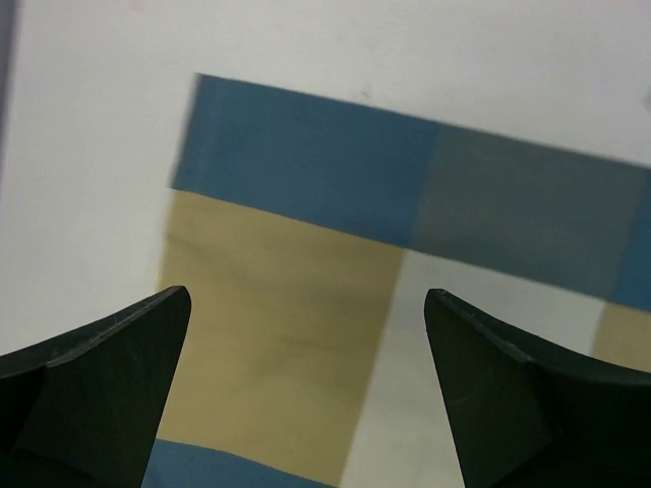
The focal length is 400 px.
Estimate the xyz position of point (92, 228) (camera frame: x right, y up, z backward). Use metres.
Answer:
(-0.187, 0.018, -0.321)

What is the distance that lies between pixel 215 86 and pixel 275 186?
0.293ft

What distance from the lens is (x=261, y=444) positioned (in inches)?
12.24

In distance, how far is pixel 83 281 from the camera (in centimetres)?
32.5

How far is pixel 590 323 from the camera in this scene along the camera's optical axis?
274 millimetres

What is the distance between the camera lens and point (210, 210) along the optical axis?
0.304 metres

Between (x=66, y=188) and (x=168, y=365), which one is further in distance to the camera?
(x=66, y=188)

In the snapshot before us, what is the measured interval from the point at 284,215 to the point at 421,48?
0.154 m

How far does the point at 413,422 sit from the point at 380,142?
20.4 centimetres

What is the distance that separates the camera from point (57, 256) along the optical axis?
0.328m

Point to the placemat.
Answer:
[295, 305]

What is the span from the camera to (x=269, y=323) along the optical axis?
0.302 metres

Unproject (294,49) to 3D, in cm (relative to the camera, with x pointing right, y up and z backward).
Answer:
(-2.0, 14.8, -29.1)

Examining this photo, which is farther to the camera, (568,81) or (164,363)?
(568,81)

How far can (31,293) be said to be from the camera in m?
0.333

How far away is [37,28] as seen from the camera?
1.044 ft

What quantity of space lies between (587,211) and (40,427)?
311 mm
